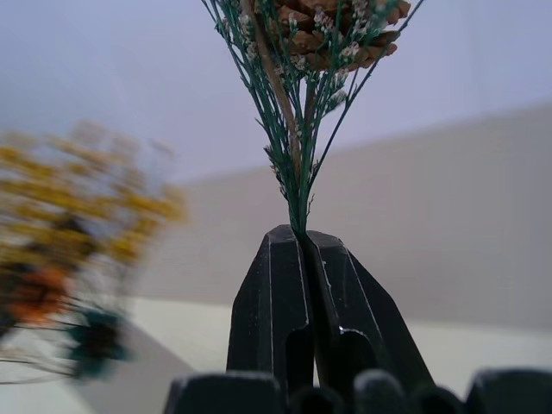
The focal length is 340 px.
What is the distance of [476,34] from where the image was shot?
46.0 cm

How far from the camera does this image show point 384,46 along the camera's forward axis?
0.097m

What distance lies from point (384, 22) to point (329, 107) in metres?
0.027

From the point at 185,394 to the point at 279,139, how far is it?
0.233ft

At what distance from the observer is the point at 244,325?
0.062 m

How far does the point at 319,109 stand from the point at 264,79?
0.018m

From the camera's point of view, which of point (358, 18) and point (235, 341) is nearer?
point (235, 341)

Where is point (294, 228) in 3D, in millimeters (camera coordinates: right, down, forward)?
(6, 6, 97)

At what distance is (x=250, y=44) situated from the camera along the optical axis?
94 mm

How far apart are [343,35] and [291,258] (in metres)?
0.063

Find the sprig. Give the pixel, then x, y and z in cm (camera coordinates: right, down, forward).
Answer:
(297, 155), at (0.7, -1.5, 9.8)

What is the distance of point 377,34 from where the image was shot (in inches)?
3.76

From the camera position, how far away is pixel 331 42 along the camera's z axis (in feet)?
0.307

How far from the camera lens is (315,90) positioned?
0.097 m

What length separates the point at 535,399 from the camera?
45 mm

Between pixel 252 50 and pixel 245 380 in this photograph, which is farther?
pixel 252 50

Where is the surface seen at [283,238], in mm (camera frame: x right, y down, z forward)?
(3, 8, 86)
